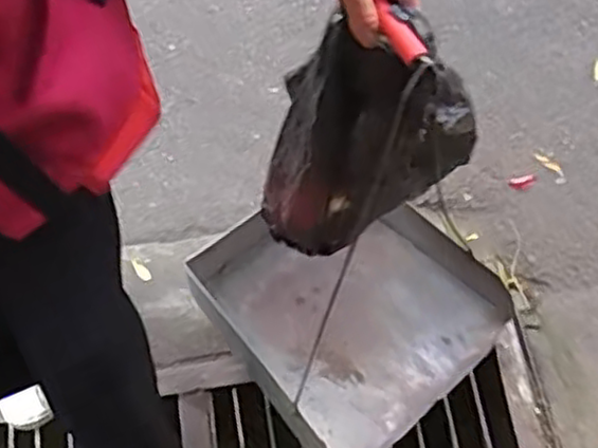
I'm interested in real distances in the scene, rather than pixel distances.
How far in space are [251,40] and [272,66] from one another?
3.20 inches

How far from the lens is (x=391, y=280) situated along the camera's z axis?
108.5 centimetres

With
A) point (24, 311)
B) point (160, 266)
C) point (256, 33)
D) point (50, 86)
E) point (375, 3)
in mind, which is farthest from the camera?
point (256, 33)

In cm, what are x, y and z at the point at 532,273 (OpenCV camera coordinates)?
(36.4, 7.7, 118.1)

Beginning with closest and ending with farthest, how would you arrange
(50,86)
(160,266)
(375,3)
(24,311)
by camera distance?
(50,86)
(375,3)
(24,311)
(160,266)

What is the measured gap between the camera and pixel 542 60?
1426 mm

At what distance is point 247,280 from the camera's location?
3.528ft

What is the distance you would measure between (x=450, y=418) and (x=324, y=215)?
416mm

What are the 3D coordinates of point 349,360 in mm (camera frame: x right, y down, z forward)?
(68, 184, 1018)

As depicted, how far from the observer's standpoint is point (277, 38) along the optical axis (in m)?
1.462

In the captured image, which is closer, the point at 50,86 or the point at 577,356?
the point at 50,86

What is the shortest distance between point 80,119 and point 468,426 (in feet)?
2.463

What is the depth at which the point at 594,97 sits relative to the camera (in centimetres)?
137.2

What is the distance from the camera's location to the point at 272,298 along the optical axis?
1057mm

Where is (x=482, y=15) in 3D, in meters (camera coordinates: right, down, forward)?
(0.364, -0.416, 1.509)

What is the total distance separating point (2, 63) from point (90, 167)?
4.21 inches

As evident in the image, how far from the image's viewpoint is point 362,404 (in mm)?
985

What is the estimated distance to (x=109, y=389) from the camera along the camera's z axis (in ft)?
2.302

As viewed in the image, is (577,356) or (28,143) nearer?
(28,143)

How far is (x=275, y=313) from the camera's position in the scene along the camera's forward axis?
104.5 cm

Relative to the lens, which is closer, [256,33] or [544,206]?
[544,206]

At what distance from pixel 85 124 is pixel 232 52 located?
3.147 feet

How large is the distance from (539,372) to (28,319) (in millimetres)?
736
